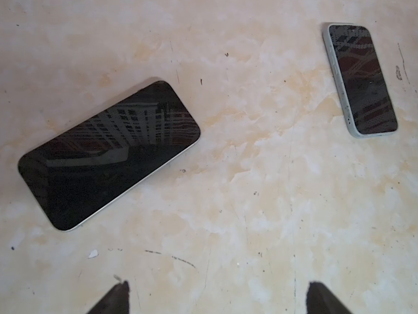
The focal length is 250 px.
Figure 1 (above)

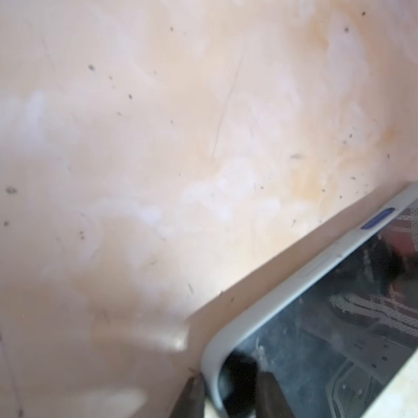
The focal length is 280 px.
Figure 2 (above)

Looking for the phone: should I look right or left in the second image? right
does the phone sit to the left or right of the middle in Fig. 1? right
